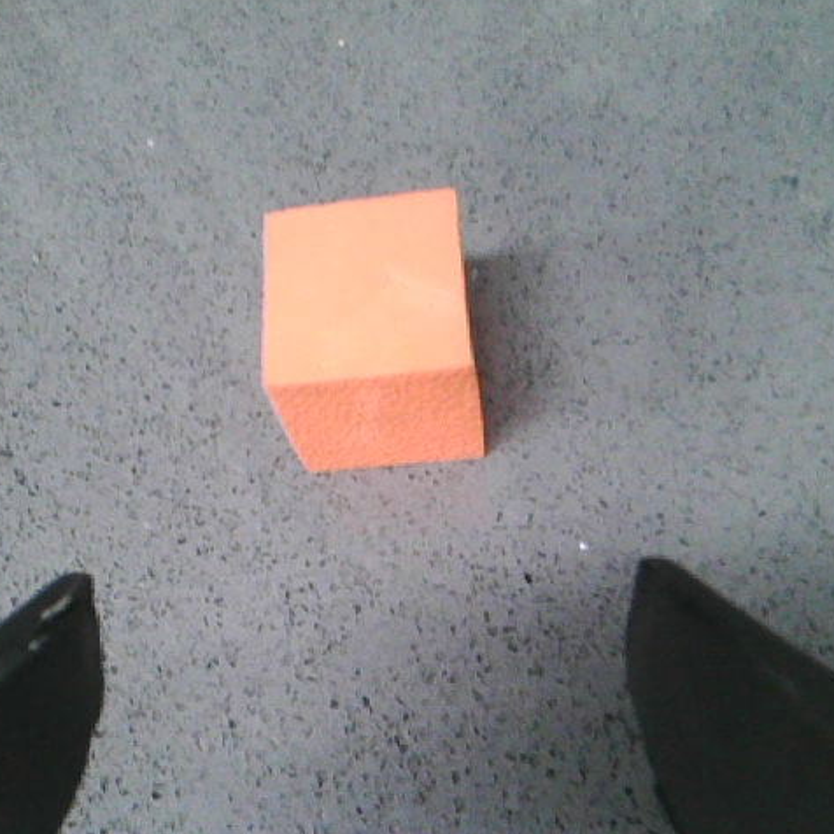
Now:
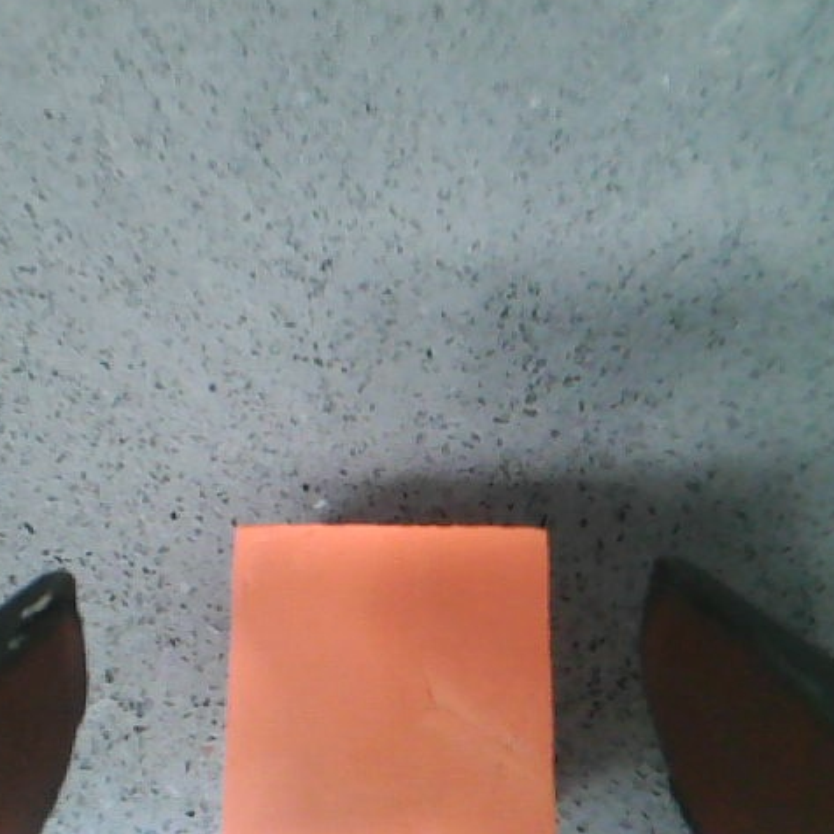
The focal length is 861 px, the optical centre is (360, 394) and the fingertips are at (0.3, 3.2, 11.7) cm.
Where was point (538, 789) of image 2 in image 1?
[455, 311]
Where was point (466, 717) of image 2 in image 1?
[410, 284]
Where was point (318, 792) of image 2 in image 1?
[319, 331]
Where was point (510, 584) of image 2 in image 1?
[434, 217]
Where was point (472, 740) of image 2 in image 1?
[413, 294]
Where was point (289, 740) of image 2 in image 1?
[301, 308]
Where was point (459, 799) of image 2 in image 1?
[407, 323]
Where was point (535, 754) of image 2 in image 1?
[452, 295]
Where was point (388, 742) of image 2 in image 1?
[362, 302]
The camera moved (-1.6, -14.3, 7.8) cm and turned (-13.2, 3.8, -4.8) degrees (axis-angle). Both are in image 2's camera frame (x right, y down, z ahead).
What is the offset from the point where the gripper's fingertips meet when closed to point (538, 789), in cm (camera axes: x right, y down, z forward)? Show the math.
Match in image 1: (455, 311)
Lens distortion: small
With the camera's turn undone = (455, 311) rotated by (13.2, -3.8, 4.8) degrees = (416, 110)
Disparity in y = 110 - 789 = -679 px
Pixels from centre = 110 - 394 = -284 px
Depth = (focal length * move down - pixels from centre * move ahead) / disparity = (861 * (-14.3) - (-284) * 7.8) / (-679) = (-12312.3 - (-2215.2)) / (-679) = -10097.1 / (-679) = 14.9 cm
Right of the camera = (x - centre x) * depth / focal length = (538 - 360) * 14.9 / 861 = 3.1 cm
Down from the camera = (y - centre y) * depth / focal length = (789 - 394) * 14.9 / 861 = 6.8 cm
From the fingertips = (right, down, depth) - fingertips = (3.1, 6.8, 14.9) - (0.3, 3.2, 11.7) = (2.8, 3.6, 3.2) cm
Would closing now pinch that exact spot? no
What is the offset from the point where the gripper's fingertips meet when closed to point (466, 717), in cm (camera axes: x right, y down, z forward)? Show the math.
Match in image 1: (410, 284)
Lens distortion: small
With the camera's turn undone = (410, 284) rotated by (13.2, -3.8, 4.8) degrees = (372, 76)
Disparity in y = 76 - 717 = -641 px
Pixels from centre = 76 - 394 = -318 px
Depth = (focal length * move down - pixels from centre * move ahead) / disparity = (861 * (-14.3) - (-318) * 7.8) / (-641) = (-12312.3 - (-2480.4)) / (-641) = -9831.9 / (-641) = 15.3 cm
Right of the camera = (x - centre x) * depth / focal length = (466 - 360) * 15.3 / 861 = 1.9 cm
Down from the camera = (y - centre y) * depth / focal length = (717 - 394) * 15.3 / 861 = 5.7 cm
From the fingertips = (right, down, depth) - fingertips = (1.9, 5.7, 15.3) - (0.3, 3.2, 11.7) = (1.6, 2.5, 3.6) cm
Would closing now pinch that exact spot? no
